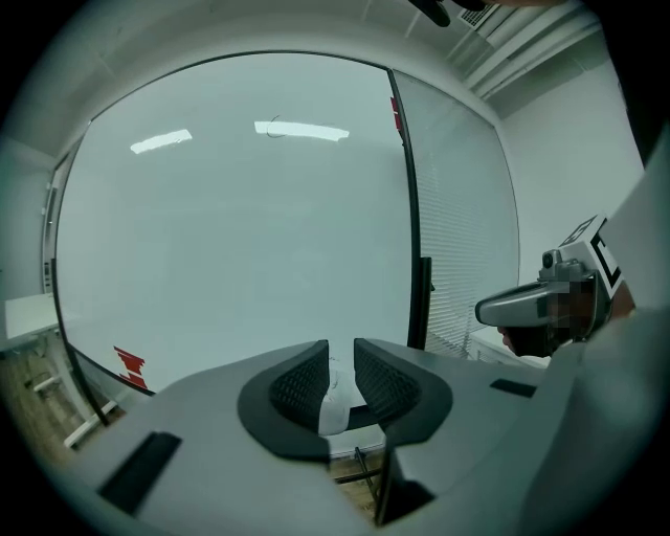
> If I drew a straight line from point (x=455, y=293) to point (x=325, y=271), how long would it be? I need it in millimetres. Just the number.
743
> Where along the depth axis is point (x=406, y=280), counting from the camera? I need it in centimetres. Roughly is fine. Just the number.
28
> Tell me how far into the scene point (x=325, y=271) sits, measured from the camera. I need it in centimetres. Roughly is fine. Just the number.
25
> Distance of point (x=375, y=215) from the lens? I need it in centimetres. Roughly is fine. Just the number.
26
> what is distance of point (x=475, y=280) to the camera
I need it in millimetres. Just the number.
693
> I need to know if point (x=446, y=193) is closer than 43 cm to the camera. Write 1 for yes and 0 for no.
0
